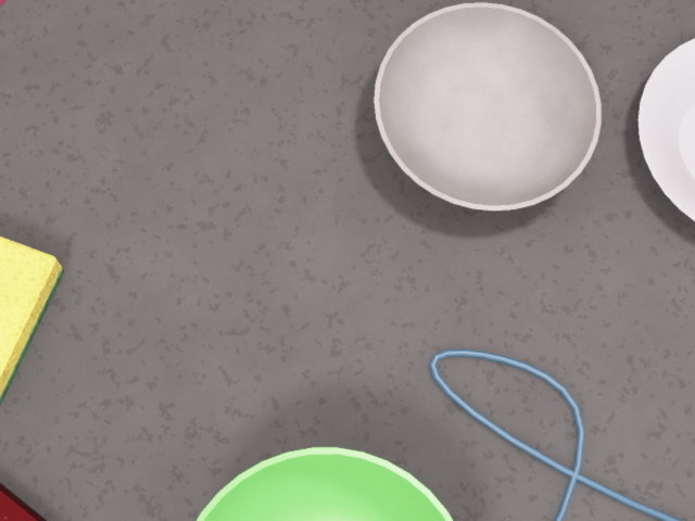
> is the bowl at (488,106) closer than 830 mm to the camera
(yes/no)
Yes.
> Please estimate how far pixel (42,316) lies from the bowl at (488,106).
About 298 mm.
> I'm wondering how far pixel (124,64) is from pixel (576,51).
About 280 mm.
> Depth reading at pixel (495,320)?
About 573 mm.
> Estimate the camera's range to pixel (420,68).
About 605 mm.
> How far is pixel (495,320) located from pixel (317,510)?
About 152 mm.
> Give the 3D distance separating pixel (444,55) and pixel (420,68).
About 18 mm.
